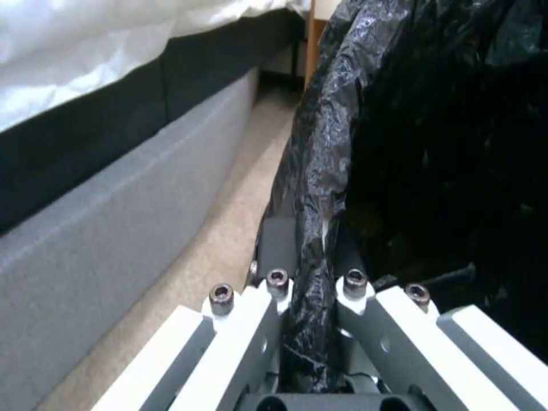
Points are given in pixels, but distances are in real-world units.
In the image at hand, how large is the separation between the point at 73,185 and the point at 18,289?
10.2 centimetres

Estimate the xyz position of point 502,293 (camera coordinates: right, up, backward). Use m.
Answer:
(0.164, -0.047, -0.201)

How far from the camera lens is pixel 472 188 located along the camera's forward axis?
190 mm

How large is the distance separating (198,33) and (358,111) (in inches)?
19.05

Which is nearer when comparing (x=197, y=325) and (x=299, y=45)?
(x=197, y=325)

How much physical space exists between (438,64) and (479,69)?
2.5 cm

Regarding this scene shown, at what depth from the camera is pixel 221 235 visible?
60.3 centimetres

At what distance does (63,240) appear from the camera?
1.050ft

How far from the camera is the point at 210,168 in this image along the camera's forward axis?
0.619 m

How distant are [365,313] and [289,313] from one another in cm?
2.4

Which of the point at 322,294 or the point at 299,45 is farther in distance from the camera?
the point at 299,45

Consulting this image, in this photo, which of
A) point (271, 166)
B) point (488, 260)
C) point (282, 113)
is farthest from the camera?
point (282, 113)

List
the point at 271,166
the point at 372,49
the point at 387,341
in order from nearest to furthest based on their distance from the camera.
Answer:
the point at 387,341, the point at 372,49, the point at 271,166

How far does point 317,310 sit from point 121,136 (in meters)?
0.399

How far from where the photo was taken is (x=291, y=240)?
0.111 metres

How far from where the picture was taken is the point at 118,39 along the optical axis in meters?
0.312

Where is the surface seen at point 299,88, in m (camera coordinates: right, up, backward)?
(0.117, 0.440, -1.382)

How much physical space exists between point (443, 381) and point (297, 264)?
5.1 cm

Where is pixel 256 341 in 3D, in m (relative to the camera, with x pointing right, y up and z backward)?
(-0.005, -0.028, -0.078)

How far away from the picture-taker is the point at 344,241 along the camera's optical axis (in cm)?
11.0

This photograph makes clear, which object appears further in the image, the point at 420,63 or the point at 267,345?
the point at 420,63

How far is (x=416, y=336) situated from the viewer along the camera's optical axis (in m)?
0.070

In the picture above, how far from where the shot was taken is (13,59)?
8.81 inches
